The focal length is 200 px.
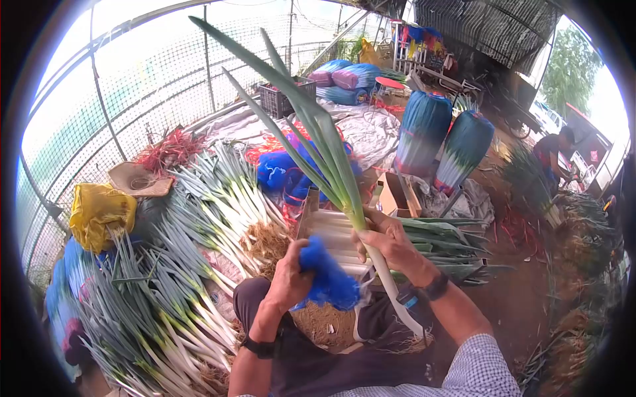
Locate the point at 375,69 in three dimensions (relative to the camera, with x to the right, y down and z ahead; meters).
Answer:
(0.599, -1.679, 2.080)

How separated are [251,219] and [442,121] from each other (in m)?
1.27

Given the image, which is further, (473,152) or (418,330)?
(473,152)

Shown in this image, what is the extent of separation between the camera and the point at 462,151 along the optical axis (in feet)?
3.62

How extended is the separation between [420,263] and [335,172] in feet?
0.71

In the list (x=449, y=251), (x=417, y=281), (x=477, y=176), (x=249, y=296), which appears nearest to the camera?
(x=417, y=281)

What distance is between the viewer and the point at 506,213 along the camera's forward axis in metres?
1.36

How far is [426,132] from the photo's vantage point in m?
1.16

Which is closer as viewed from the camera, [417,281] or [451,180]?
[417,281]

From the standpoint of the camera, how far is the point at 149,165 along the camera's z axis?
107.9 centimetres

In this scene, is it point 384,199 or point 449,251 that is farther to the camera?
point 384,199

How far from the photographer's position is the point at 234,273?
2.838 ft

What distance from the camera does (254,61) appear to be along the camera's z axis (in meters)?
0.24

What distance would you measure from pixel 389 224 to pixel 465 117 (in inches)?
48.85

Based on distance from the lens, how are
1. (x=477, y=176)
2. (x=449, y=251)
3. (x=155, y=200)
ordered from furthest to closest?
(x=477, y=176), (x=155, y=200), (x=449, y=251)

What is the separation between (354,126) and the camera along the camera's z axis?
180.1 cm

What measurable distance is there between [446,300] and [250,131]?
179.5 centimetres

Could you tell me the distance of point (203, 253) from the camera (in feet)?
2.92

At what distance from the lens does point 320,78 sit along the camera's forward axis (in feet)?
6.66

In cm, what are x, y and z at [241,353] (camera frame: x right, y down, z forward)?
(-15.4, 26.6, 26.8)

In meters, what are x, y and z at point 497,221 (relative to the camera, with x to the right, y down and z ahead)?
(1.437, 0.135, 1.279)

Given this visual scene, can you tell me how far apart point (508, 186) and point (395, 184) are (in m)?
1.79

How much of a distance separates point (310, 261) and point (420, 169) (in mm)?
1294
